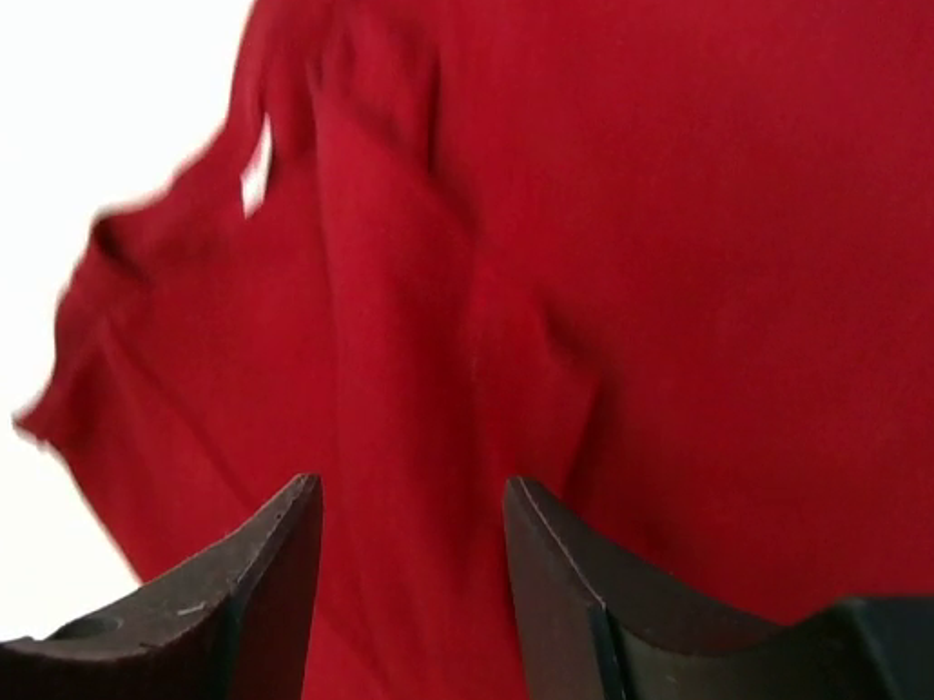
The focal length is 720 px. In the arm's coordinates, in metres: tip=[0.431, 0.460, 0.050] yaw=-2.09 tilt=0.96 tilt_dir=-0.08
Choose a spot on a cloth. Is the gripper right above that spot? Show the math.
Cloth: at (621, 223)
Spot straight below the gripper: (513, 453)
Offset right in the picture ~ 0.030 m
Offset up in the picture ~ 0.059 m
Picture right, in the arm's axes = (cos(yaw), sin(yaw)) = (cos(-2.09), sin(-2.09)) = (-0.496, -0.868)
Picture up, in the arm's axes = (-sin(yaw), cos(yaw)) = (0.868, -0.496)
Move = offset right * picture right + offset up * picture up = 0.030 * (-0.496, -0.868) + 0.059 * (0.868, -0.496) = (0.036, -0.055) m
Goal = tip + move = (0.431, 0.460) + (0.036, -0.055) = (0.467, 0.405) m
Distance to move = sqrt(0.036**2 + (-0.055)**2) = 0.066 m
Lined up (within 0.02 m)? 0.066 >= 0.02, so no
